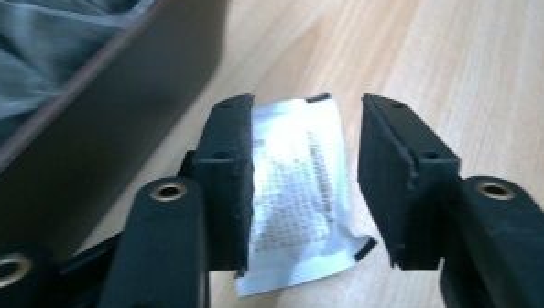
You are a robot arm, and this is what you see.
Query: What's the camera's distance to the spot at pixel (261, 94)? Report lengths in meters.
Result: 0.159 m
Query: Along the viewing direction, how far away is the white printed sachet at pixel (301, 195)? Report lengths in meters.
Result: 0.141 m
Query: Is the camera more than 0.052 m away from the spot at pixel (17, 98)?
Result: Yes
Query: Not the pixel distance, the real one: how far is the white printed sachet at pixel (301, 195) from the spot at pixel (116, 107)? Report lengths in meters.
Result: 0.071 m
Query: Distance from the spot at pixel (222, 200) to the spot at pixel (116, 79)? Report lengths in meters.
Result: 0.037 m
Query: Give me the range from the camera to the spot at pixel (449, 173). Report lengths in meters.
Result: 0.076 m
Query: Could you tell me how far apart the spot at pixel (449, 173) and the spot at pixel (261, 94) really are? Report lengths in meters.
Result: 0.096 m
